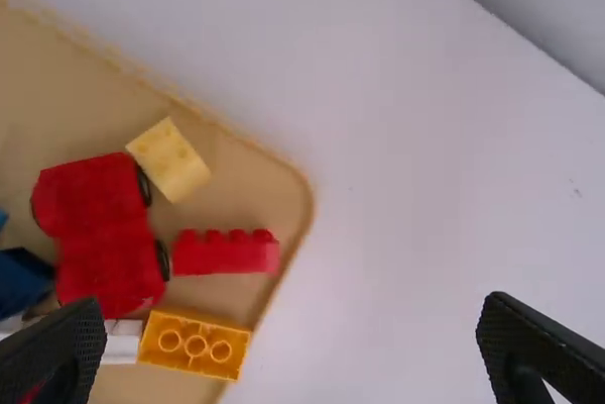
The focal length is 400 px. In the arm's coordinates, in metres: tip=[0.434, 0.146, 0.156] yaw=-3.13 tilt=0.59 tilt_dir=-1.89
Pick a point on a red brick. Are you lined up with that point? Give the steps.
Red brick: pixel (227, 254)
Going straight down, the gripper lands at: (240, 254)
Offset right in the image ~ -0.008 m
Offset up in the image ~ 0.000 m
Image right, in the arm's axes = (cos(yaw), sin(yaw)) = (cos(-3.13), sin(-3.13)) = (-1.000, -0.012)
Image up, in the arm's axes = (-sin(yaw), cos(yaw)) = (0.012, -1.000)
Move = offset right * image right + offset up * image up = -0.008 * (-1.000, -0.012) + 0.000 * (0.012, -1.000) = (0.008, 0.000) m
Goal = tip + move = (0.434, 0.146) + (0.008, 0.000) = (0.442, 0.146) m
Length of the move = sqrt(0.008**2 + 0.000**2) = 0.008 m
Lined up (within 0.02 m)? 0.008 < 0.02, so yes
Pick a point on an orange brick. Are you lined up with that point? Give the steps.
Orange brick: pixel (195, 344)
Going straight down, the gripper lands at: (240, 254)
Offset right in the image ~ -0.028 m
Offset up in the image ~ -0.057 m
Image right, in the arm's axes = (cos(yaw), sin(yaw)) = (cos(-3.13), sin(-3.13)) = (-1.000, -0.012)
Image up, in the arm's axes = (-sin(yaw), cos(yaw)) = (0.012, -1.000)
Move = offset right * image right + offset up * image up = -0.028 * (-1.000, -0.012) + (-0.057) * (0.012, -1.000) = (0.027, 0.057) m
Goal = tip + move = (0.434, 0.146) + (0.027, 0.057) = (0.461, 0.203) m
Length of the move = sqrt(0.027**2 + 0.057**2) = 0.063 m
Lined up (within 0.02 m)? 0.063 >= 0.02, so no
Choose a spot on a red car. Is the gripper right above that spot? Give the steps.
Red car: pixel (101, 232)
Going straight down, the gripper lands at: (240, 254)
Offset right in the image ~ -0.081 m
Offset up in the image ~ 0.014 m
Image right, in the arm's axes = (cos(yaw), sin(yaw)) = (cos(-3.13), sin(-3.13)) = (-1.000, -0.012)
Image up, in the arm's axes = (-sin(yaw), cos(yaw)) = (0.012, -1.000)
Move = offset right * image right + offset up * image up = -0.081 * (-1.000, -0.012) + 0.014 * (0.012, -1.000) = (0.081, -0.013) m
Goal = tip + move = (0.434, 0.146) + (0.081, -0.013) = (0.515, 0.133) m
Length of the move = sqrt(0.081**2 + (-0.013)**2) = 0.082 m
Lined up (within 0.02 m)? 0.082 >= 0.02, so no
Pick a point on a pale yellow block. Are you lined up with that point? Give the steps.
Pale yellow block: pixel (168, 159)
Going straight down, the gripper lands at: (240, 254)
Offset right in the image ~ -0.045 m
Offset up in the image ~ 0.059 m
Image right, in the arm's axes = (cos(yaw), sin(yaw)) = (cos(-3.13), sin(-3.13)) = (-1.000, -0.012)
Image up, in the arm's axes = (-sin(yaw), cos(yaw)) = (0.012, -1.000)
Move = offset right * image right + offset up * image up = -0.045 * (-1.000, -0.012) + 0.059 * (0.012, -1.000) = (0.046, -0.058) m
Goal = tip + move = (0.434, 0.146) + (0.046, -0.058) = (0.480, 0.088) m
Length of the move = sqrt(0.046**2 + (-0.058)**2) = 0.074 m
Lined up (within 0.02 m)? 0.074 >= 0.02, so no
